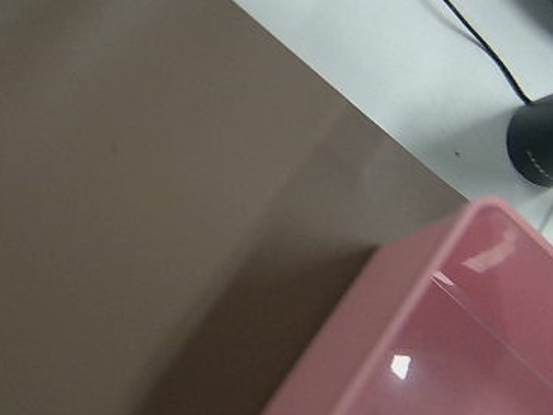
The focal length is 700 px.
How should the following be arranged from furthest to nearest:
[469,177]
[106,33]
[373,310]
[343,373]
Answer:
[469,177]
[106,33]
[373,310]
[343,373]

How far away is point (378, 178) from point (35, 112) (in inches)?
7.88

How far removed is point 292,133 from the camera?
0.411 metres

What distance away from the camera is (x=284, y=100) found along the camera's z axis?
0.413 metres

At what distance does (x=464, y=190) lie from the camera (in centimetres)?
56.3

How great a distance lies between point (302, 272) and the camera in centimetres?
39.9

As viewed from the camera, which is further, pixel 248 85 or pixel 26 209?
pixel 248 85

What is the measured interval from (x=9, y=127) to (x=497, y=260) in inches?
10.22

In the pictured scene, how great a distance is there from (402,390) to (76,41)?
0.872 ft

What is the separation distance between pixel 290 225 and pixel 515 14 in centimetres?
33.8

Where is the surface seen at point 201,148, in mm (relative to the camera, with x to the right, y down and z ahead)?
(-42, -33, 393)

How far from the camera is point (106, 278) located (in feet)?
1.202

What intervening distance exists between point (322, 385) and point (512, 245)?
111mm

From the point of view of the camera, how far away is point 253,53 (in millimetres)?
412

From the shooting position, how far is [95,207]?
370 mm

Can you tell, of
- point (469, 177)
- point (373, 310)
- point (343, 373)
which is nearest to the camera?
point (343, 373)

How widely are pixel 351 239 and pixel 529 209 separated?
23.2cm

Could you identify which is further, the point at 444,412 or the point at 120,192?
the point at 444,412

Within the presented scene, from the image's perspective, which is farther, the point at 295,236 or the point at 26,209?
the point at 295,236

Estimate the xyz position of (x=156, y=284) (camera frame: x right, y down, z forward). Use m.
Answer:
(-0.064, 0.041, 0.374)

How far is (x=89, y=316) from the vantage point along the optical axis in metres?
0.361

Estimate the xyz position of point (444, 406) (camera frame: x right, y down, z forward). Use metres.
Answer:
(0.095, 0.112, 0.409)

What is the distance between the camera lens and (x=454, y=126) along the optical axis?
0.572 metres
